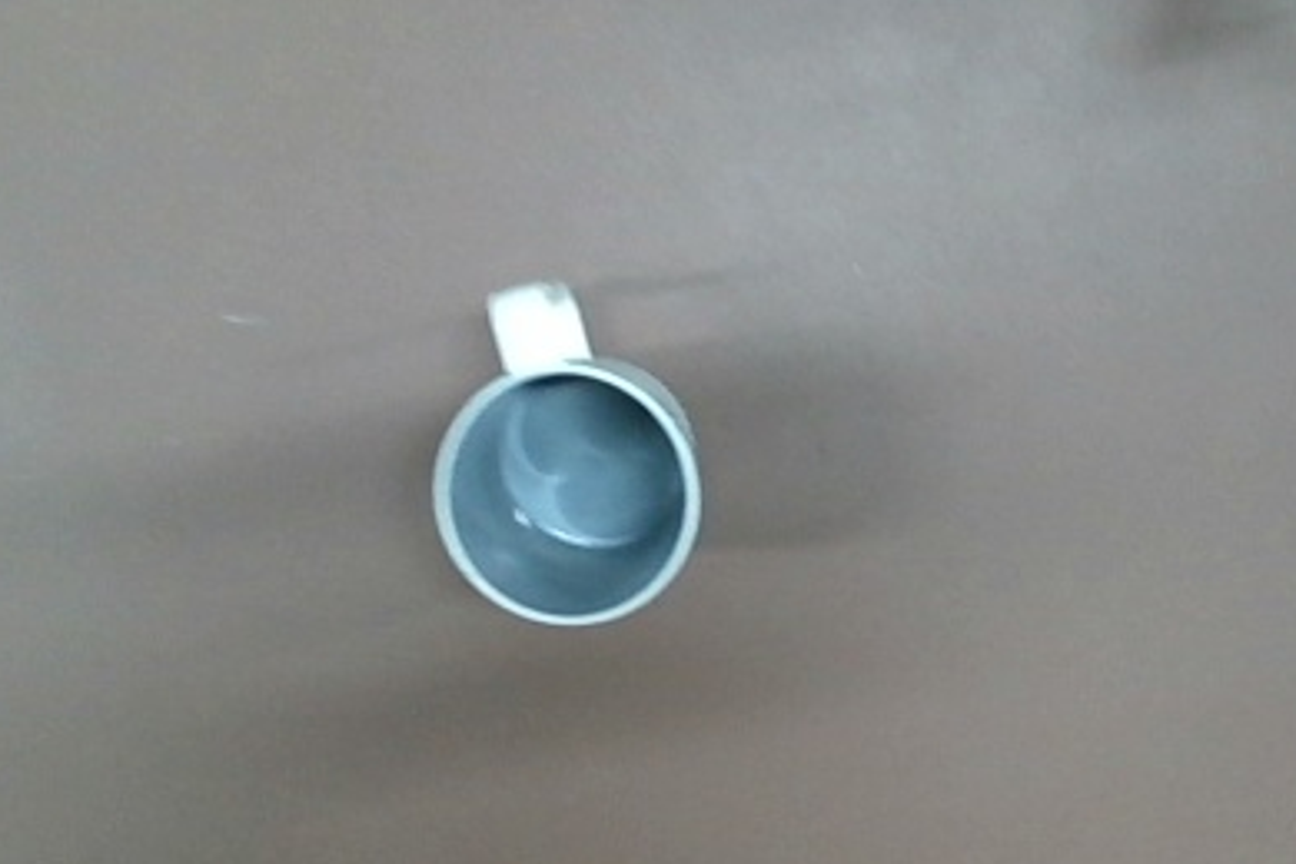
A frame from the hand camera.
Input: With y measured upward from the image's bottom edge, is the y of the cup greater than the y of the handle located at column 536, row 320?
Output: no
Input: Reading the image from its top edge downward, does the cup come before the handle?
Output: no
